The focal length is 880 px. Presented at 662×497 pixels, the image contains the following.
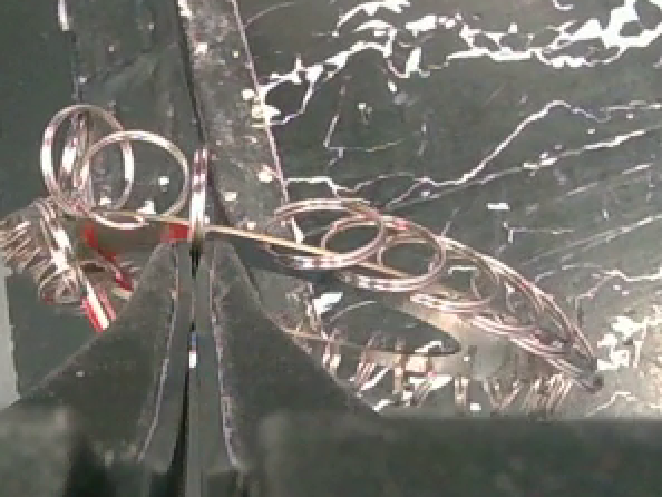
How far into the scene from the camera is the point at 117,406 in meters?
0.081

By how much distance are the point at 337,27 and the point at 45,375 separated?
0.226 meters

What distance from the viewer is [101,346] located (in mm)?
97

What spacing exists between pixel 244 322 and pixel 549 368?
28.6 cm

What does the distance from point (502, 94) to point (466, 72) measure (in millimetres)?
20

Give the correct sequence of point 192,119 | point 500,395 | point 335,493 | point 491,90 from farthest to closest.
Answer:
point 192,119 > point 491,90 > point 500,395 > point 335,493

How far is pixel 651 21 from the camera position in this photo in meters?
0.404

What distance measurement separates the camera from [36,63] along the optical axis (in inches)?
18.70

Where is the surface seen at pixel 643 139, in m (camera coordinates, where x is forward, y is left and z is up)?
(0.391, -0.132, 0.048)

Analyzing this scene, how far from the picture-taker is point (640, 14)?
1.331 ft

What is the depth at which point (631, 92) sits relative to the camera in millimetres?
398

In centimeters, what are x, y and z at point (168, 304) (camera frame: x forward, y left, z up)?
(11.3, 2.1, -0.7)

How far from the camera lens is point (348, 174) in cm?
41.6

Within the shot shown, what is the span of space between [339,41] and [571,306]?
0.546 feet

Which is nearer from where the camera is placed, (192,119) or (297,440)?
(297,440)

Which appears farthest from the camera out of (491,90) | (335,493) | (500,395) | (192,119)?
(192,119)

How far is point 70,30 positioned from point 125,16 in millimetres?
34

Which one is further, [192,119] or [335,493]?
[192,119]

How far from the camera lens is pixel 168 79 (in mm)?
456

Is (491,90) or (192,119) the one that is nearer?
(491,90)

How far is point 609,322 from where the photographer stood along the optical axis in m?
0.376

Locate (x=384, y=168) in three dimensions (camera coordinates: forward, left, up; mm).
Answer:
(413, -24, 38)

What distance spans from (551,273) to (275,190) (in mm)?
131
